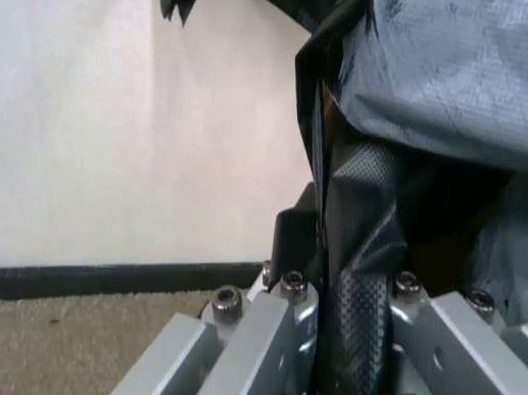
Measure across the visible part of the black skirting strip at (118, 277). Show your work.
Real size ≈ 3.8 cm
Opposite edges: (118, 265), (119, 291)
Size in pixels = sqrt((119 - 118)^2 + (291 - 265)^2) = 26 px
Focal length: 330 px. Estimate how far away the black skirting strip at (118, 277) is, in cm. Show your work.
Distance from the camera = focal length * real size / size in pixels = 330 * 3.8 / 26 = 48.2 cm
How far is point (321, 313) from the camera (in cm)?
9.7
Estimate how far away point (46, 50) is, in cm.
30.3
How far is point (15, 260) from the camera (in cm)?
43.7
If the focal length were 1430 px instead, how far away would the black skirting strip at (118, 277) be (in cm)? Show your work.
Distance from the camera = focal length * real size / size in pixels = 1430 * 3.8 / 26 = 209.0 cm
